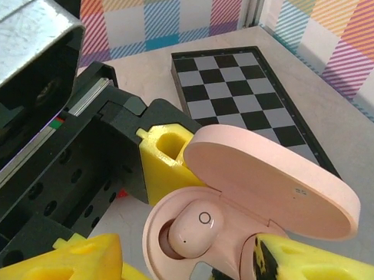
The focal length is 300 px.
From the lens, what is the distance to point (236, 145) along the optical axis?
85mm

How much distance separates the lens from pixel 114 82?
0.143 metres

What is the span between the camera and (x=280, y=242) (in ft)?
0.270

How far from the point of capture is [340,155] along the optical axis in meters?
0.499

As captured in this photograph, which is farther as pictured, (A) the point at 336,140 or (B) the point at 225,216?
(A) the point at 336,140

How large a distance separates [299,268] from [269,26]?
0.777 metres

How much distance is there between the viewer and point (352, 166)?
485 mm

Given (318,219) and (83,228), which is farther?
(83,228)

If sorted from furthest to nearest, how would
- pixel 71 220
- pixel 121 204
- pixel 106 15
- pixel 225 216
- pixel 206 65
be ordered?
1. pixel 106 15
2. pixel 206 65
3. pixel 121 204
4. pixel 71 220
5. pixel 225 216

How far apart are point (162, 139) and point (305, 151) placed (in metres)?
0.375

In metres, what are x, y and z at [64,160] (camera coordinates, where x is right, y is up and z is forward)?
(-0.046, -0.007, 0.112)

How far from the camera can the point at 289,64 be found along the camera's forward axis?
65.5 centimetres

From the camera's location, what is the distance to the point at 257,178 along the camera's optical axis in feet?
0.299

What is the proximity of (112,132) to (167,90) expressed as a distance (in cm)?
46.7

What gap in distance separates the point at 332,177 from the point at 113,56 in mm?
682

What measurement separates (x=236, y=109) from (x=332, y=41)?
0.921ft

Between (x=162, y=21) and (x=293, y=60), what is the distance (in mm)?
309

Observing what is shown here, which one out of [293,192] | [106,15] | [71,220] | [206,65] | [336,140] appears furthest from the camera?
[106,15]

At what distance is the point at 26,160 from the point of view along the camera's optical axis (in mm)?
104

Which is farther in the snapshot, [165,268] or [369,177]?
[369,177]

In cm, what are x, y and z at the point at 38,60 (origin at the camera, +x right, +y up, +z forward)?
(-3.0, 1.6, 6.1)

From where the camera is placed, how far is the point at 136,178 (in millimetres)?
141

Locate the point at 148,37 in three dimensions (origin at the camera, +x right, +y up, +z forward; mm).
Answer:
(-91, 242, 705)
